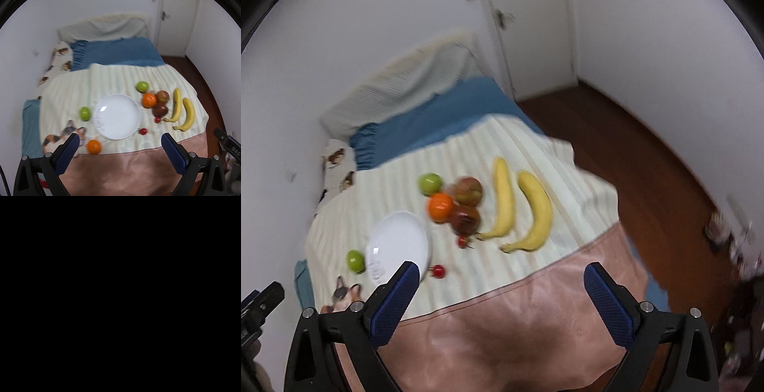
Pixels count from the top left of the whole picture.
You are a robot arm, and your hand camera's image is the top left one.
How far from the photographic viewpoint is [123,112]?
36.4 centimetres

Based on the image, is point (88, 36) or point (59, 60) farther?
point (88, 36)

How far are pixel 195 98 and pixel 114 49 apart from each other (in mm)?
1013

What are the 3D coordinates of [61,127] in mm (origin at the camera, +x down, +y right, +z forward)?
(109, -220, 308)

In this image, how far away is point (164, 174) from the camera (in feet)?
0.757

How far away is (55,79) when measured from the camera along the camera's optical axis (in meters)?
0.430

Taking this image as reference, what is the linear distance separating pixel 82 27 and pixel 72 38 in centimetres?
24.7

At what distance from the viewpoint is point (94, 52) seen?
3.491ft

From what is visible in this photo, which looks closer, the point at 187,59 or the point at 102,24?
the point at 102,24

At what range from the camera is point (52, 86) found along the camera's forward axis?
16.03 inches

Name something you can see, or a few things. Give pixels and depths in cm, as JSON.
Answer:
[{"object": "green fruit", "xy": [142, 86], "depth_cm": 37.1}, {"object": "cat toy", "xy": [61, 138], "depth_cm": 28.5}, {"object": "empty white plate", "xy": [117, 114], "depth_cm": 36.3}, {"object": "pillow", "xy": [103, 30], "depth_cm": 120.5}]

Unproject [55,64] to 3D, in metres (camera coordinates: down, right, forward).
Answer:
(-0.402, -0.744, 0.911)

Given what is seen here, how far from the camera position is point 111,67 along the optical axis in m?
0.446

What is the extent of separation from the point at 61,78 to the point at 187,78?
1.698m

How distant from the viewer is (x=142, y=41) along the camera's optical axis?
1126 millimetres

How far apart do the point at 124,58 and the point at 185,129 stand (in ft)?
2.872

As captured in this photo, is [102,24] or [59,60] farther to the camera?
[102,24]

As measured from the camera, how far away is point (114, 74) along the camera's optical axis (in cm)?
43.4
